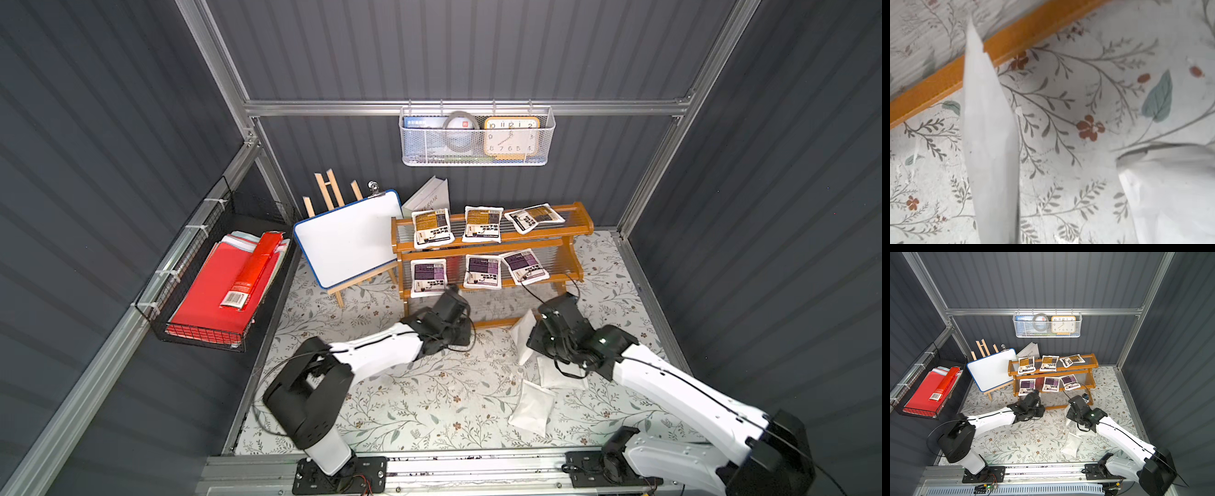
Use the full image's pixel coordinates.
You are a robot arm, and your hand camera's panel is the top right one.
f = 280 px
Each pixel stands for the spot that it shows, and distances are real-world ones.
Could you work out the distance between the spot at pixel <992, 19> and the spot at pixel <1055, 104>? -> 8.8 cm
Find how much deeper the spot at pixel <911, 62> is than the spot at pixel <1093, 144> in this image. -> 4.2 cm
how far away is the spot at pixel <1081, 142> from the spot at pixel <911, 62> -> 17.7 cm
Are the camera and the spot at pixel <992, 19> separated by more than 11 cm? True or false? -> true
